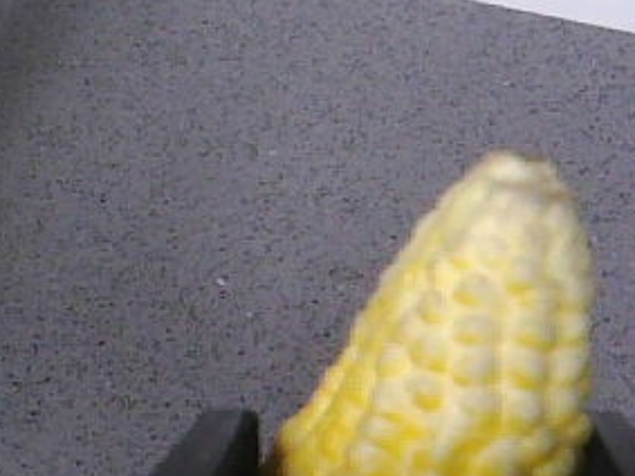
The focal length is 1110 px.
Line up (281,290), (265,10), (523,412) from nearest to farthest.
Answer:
(523,412), (281,290), (265,10)

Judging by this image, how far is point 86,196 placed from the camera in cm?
56.0

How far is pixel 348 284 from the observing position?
0.50 metres

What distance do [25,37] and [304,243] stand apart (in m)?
0.22

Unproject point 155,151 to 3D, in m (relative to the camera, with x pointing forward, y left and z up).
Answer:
(0.568, 0.080, 0.043)

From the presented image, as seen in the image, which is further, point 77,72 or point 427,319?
point 77,72

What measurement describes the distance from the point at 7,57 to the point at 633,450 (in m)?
0.57

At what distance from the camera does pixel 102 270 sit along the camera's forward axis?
1.748 ft

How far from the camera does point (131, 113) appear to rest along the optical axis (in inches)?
23.05

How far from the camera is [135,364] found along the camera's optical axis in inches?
19.71

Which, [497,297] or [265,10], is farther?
[265,10]

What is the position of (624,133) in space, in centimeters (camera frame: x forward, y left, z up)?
(52.0, -14.7, 5.0)

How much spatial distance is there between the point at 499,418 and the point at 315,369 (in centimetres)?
38.6

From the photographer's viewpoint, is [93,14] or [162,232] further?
[93,14]

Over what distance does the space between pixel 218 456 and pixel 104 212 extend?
460mm

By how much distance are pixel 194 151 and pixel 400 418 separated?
47.2 centimetres

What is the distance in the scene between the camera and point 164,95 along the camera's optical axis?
23.15 inches

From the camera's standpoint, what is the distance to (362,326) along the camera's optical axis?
111mm

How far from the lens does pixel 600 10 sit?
551 millimetres

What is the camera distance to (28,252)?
1.795 ft

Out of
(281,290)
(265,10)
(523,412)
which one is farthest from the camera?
(265,10)

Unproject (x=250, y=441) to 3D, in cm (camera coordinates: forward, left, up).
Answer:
(11.0, 0.6, -2.0)
